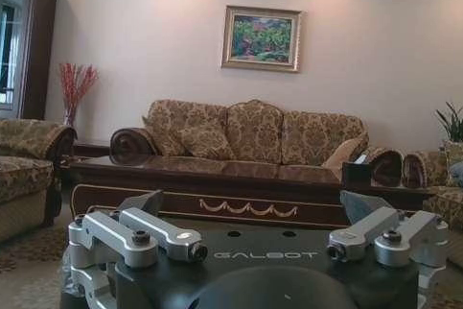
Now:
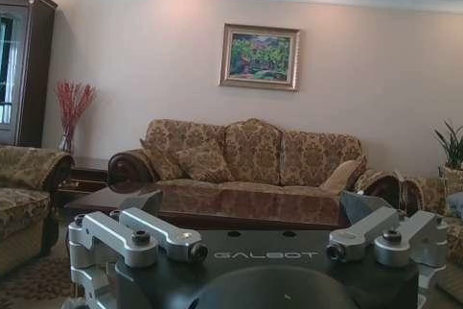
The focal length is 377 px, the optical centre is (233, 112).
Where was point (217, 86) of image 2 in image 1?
[218, 68]
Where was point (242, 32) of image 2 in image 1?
[243, 13]
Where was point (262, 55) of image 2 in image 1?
[263, 36]
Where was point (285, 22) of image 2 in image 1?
[287, 4]
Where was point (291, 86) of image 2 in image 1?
[293, 68]
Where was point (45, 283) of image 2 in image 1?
[49, 248]
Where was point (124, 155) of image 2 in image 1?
[126, 131]
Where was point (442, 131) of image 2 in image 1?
[443, 112]
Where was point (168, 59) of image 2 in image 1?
[170, 40]
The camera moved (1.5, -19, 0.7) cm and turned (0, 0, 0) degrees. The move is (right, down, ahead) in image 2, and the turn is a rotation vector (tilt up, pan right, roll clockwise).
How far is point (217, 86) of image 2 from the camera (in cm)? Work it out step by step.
Same point in image 1: (218, 68)
Lens distortion: small
With the camera's turn undone = (218, 68) rotated by (0, 0, 0) degrees = (218, 68)
Disparity in y = 68 - 86 = -18 px
Pixels from centre = 68 - 112 = -44 px
Depth = (focal length * move down - pixels from centre * move ahead) / disparity = (377 * (-19) - (-44) * 0.7) / (-18) = (-7163 - (-30.8)) / (-18) = -7132.2 / (-18) = 396.2 cm
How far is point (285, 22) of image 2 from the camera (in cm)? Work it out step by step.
Same point in image 1: (287, 4)
Lens distortion: small
With the camera's turn undone = (287, 4) rotated by (0, 0, 0) degrees = (287, 4)
Disparity in y = 4 - 22 = -18 px
Pixels from centre = 4 - 112 = -108 px
Depth = (focal length * move down - pixels from centre * move ahead) / disparity = (377 * (-19) - (-108) * 0.7) / (-18) = (-7163 - (-75.6)) / (-18) = -7087.4 / (-18) = 393.7 cm
